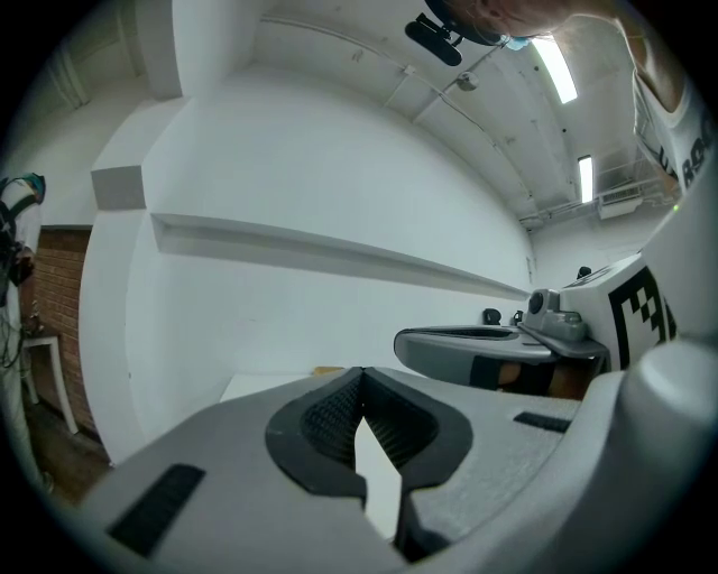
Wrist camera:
the spot at (488, 302) depth (cm):
180
the spot at (257, 191) camera range (cm):
71
the spot at (283, 266) z distance from camera (cm):
88
distance from camera to the spot at (332, 156) (cm):
93
